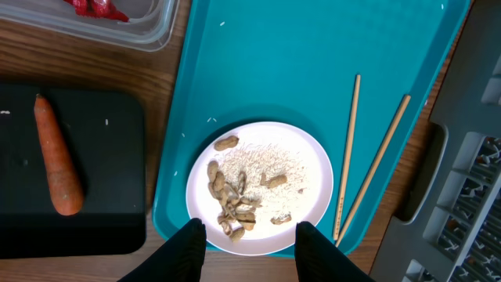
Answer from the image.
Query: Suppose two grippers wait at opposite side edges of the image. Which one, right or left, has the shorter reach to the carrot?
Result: left
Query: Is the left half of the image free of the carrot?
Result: no
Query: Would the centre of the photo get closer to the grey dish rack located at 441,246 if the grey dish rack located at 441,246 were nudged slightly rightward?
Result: no
